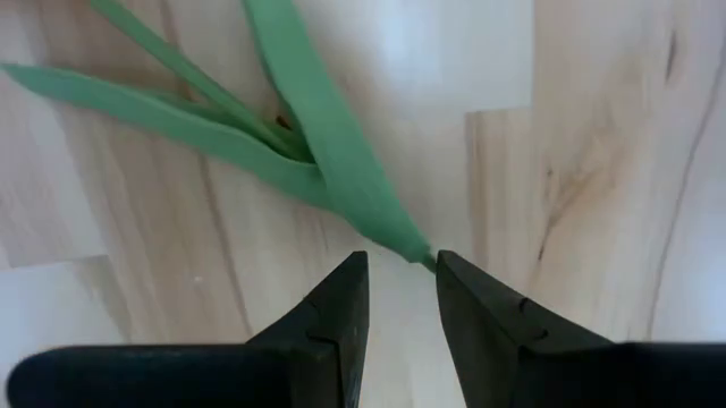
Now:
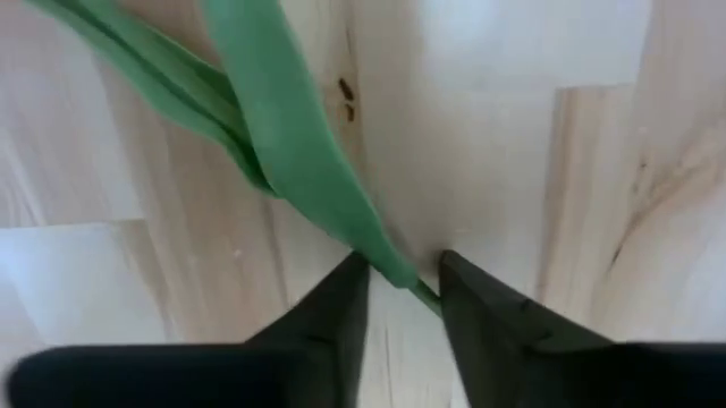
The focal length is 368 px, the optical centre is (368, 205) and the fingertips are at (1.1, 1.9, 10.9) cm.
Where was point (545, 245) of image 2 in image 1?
[479, 249]
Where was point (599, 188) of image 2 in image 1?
[516, 196]
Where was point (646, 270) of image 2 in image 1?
[569, 265]
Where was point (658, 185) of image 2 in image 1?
[565, 189]
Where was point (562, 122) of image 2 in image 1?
[474, 140]
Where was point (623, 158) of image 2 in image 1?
[531, 168]
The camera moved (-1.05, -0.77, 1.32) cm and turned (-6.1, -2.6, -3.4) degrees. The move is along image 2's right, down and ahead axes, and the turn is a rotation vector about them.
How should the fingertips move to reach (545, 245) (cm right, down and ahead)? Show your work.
Same point in image 1: (479, 249)
Lens distortion: small
Without the rotation = (479, 249) rotated by (6.1, 2.6, 3.4) degrees = (495, 217)
Shift in x = 495 - 545 = -50 px
Pixels from centre = 495 - 368 = 127 px
Depth = (focal length * move right - pixels from centre * move ahead) / shift = (368 * (-1.05) - 127 * 1.32) / (-50) = (-386.4 - 167.64) / (-50) = -554.04 / (-50) = 11.1 cm
Right of the camera = (x - centre x) * depth / focal length = (545 - 368) * 11.1 / 368 = 5.3 cm
Down from the camera = (y - centre y) * depth / focal length = (245 - 205) * 11.1 / 368 = 1.2 cm
From the fingertips = (right, down, depth) - fingertips = (5.3, 1.2, 11.1) - (1.1, 1.9, 10.9) = (4.2, -0.7, 0.2) cm
Between the fingers? maybe
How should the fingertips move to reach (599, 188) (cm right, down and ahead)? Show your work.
Same point in image 1: (516, 196)
Lens distortion: small
Without the rotation = (516, 196) rotated by (6.1, 2.6, 3.4) degrees = (538, 166)
Shift in x = 538 - 599 = -61 px
Pixels from centre = 538 - 368 = 170 px
Depth = (focal length * move right - pixels from centre * move ahead) / shift = (368 * (-1.05) - 170 * 1.32) / (-61) = (-386.4 - 224.4) / (-61) = -610.8 / (-61) = 10.0 cm
Right of the camera = (x - centre x) * depth / focal length = (599 - 368) * 10.0 / 368 = 6.3 cm
Down from the camera = (y - centre y) * depth / focal length = (188 - 205) * 10.0 / 368 = -0.5 cm
From the fingertips = (right, down, depth) - fingertips = (6.3, -0.5, 10.0) - (1.1, 1.9, 10.9) = (5.2, -2.4, -0.9) cm
Between the fingers? no
